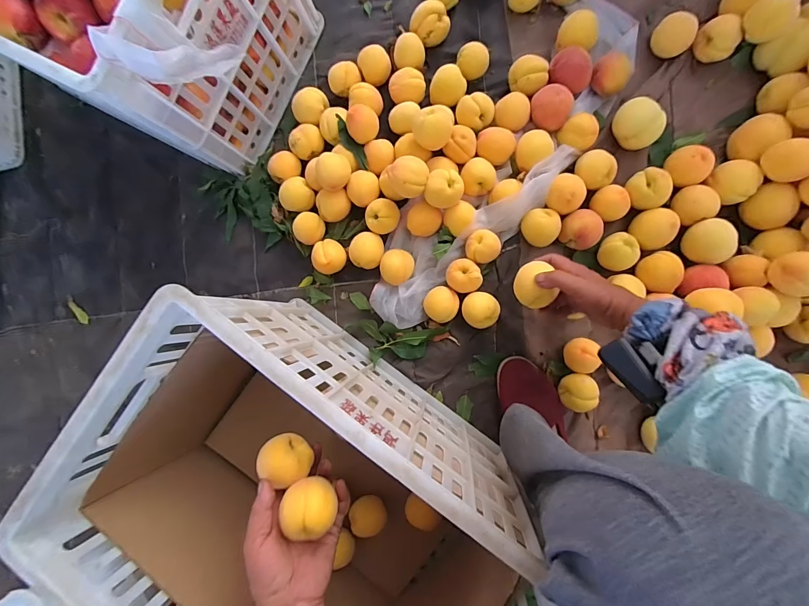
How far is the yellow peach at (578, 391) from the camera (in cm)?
55.8
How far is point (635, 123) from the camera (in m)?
0.524
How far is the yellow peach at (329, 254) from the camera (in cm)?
61.4
